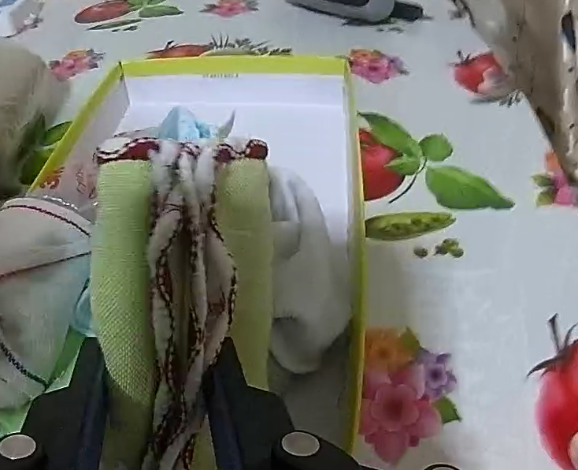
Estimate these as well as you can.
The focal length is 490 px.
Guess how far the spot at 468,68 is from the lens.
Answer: I'd estimate 35.1 cm.
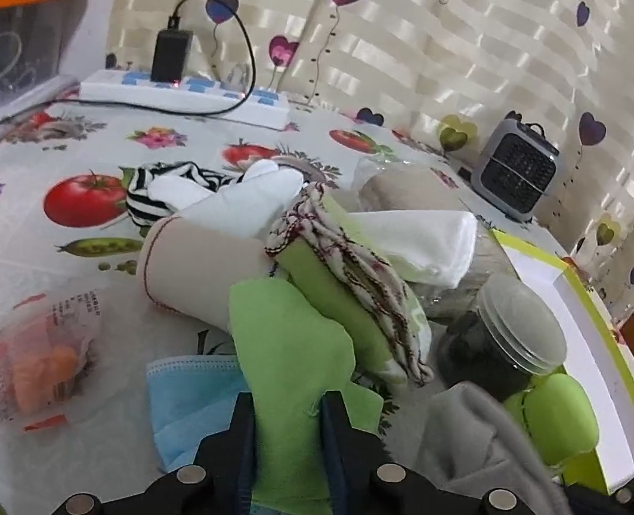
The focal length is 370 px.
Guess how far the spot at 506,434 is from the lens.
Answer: I'd estimate 10.4 cm.
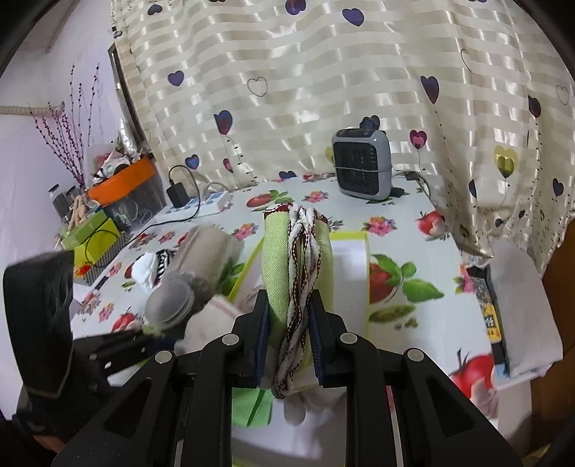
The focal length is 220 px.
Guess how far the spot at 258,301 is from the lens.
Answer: I'd estimate 10.8 cm.
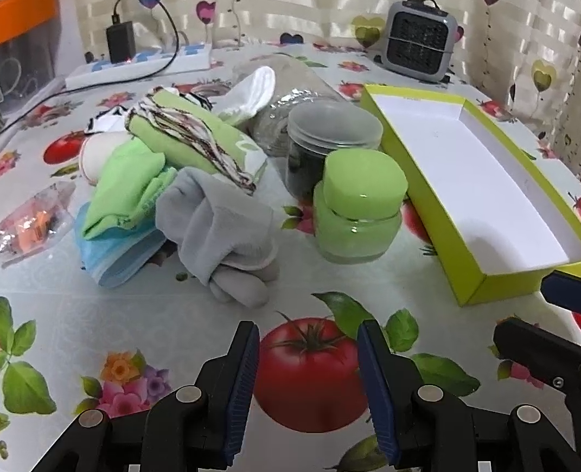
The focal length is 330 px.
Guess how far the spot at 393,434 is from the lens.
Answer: I'd estimate 6.7 cm.
